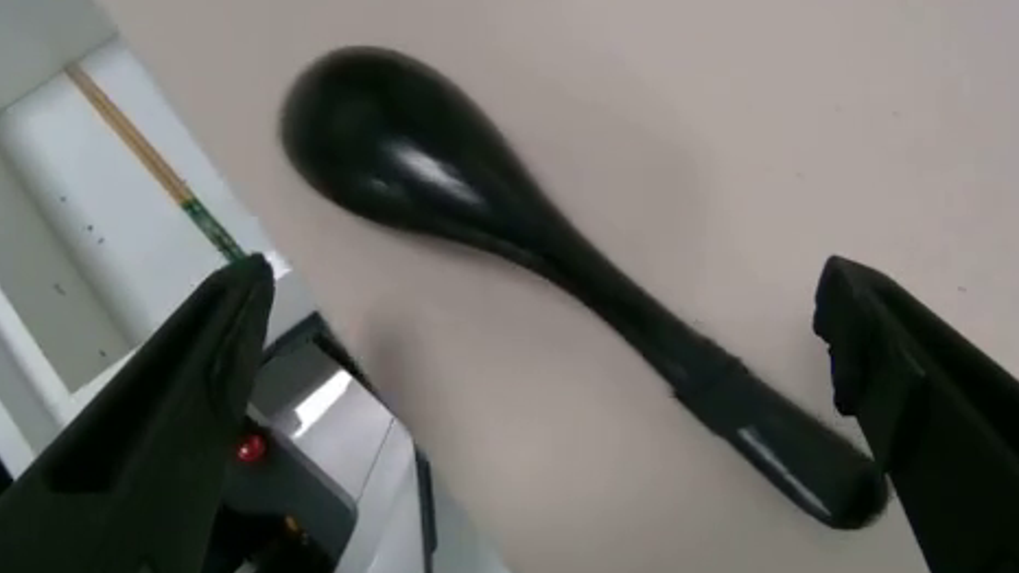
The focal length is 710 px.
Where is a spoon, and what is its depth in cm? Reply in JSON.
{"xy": [569, 276], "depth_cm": 15.6}
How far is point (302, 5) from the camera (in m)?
0.187
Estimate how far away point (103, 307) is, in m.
0.594
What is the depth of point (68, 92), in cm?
61.7
